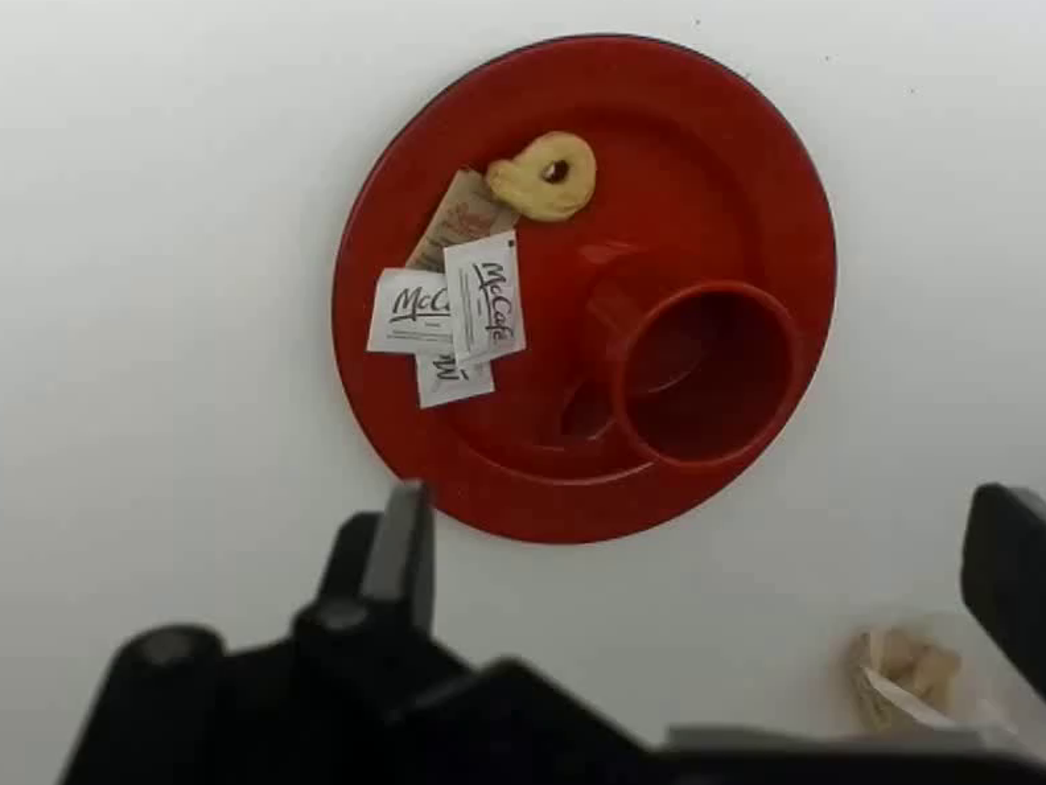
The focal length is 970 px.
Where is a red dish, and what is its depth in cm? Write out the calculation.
Location: (707, 193)
Opposite edges: (398, 474), (769, 103)
Span in the image = √((769 - 398)² + (474 - 103)²) = 525 px
Actual span ≈ 25.5 cm
Depth = focal length · actual span / span in the image = 970 · 25.5 / 525 = 47.1 cm
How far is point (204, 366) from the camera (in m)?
0.478
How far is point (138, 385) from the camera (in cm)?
47.5
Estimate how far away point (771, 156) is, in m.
0.471
